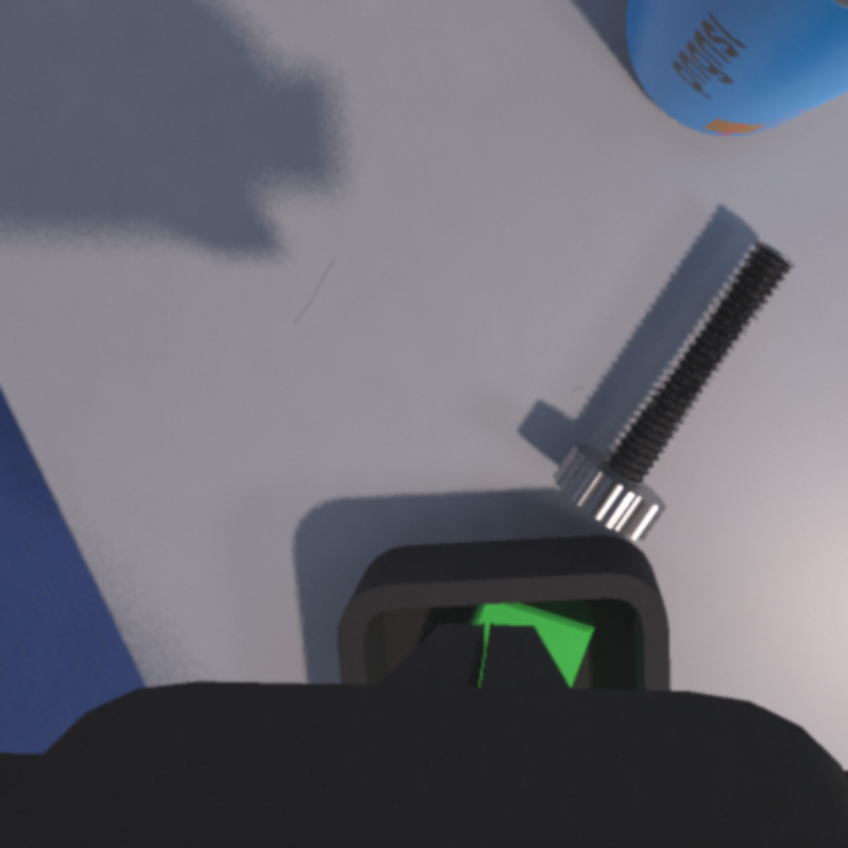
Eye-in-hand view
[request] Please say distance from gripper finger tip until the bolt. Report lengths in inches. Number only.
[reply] 3.8
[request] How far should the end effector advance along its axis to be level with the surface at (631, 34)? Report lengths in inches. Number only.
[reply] 4.0
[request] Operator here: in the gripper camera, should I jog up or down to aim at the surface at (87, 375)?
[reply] up
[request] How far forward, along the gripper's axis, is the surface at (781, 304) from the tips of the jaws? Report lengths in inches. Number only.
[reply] 4.5
